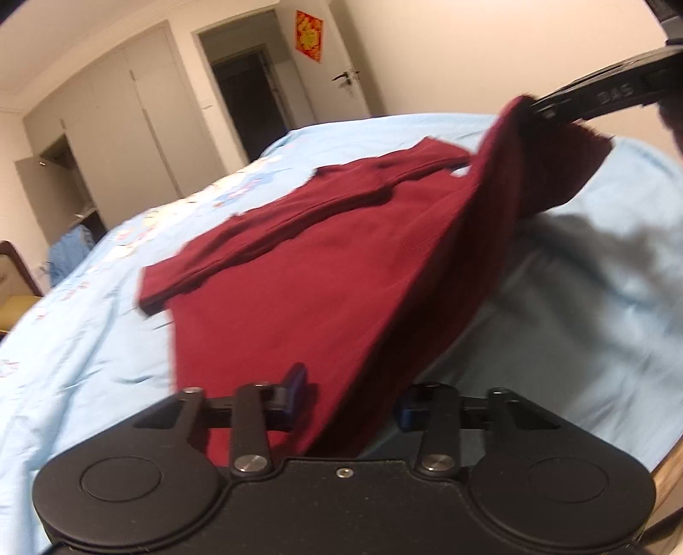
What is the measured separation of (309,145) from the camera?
1059 millimetres

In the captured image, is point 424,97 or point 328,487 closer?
point 328,487

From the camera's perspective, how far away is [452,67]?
158.3cm

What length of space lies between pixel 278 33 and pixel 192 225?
396.9cm

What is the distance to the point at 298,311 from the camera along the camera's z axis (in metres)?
0.237

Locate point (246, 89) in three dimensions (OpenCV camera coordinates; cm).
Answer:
(-140.9, -289.1, 368.9)

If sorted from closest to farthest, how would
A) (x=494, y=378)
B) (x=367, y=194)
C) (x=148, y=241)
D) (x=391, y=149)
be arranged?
(x=494, y=378), (x=367, y=194), (x=391, y=149), (x=148, y=241)

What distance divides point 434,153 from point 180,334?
0.412 m

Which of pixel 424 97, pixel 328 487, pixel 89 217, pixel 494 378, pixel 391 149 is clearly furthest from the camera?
pixel 89 217

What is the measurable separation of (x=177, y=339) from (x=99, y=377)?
0.114m

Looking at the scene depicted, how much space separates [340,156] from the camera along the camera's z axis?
0.714m

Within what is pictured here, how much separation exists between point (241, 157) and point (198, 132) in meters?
0.495

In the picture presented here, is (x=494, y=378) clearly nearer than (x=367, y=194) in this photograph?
Yes

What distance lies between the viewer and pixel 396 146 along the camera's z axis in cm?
63.3

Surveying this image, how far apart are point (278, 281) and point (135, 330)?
195mm

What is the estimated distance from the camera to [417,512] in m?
0.048

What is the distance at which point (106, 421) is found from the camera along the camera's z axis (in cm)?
19.2

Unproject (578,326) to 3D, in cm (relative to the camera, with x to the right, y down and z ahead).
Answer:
(14.0, 2.0, 15.6)

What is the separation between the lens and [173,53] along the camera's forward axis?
1994mm

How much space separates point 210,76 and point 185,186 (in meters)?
1.093

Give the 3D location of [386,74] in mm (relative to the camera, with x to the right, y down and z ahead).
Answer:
(328, -1788, 2158)

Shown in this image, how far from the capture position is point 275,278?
29.0 cm

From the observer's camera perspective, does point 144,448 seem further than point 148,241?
No
